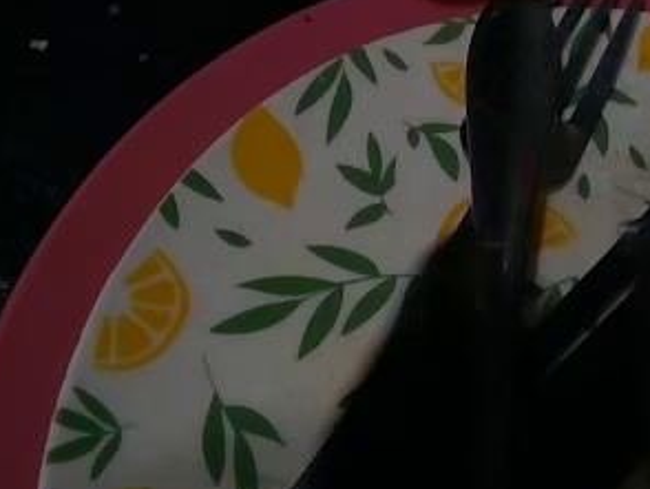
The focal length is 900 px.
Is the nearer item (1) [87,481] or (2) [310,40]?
(1) [87,481]

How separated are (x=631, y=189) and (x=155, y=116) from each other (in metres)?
0.09

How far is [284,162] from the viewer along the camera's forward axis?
0.547 ft

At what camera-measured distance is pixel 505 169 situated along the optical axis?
0.16 meters

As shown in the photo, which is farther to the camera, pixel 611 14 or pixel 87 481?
pixel 611 14

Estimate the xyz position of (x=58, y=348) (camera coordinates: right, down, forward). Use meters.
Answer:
(-0.039, 0.015, 0.146)

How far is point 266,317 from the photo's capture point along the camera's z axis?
15.3cm

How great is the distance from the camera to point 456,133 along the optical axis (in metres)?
0.17

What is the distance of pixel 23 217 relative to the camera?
173mm

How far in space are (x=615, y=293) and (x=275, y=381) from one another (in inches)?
2.17

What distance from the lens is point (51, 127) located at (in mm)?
184

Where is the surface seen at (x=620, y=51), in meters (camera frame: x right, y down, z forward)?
(0.062, -0.041, 0.181)

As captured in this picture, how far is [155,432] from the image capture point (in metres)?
0.14

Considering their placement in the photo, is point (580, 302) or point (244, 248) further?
point (244, 248)

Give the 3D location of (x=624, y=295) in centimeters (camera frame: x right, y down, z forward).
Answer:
(4.3, 0.8, 12.6)

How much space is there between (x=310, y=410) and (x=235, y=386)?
0.041 ft

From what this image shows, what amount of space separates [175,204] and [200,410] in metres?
0.04

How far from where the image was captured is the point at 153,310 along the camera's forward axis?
152mm

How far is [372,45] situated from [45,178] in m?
0.07

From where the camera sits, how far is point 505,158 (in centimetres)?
16.1

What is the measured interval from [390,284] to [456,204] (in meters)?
0.02
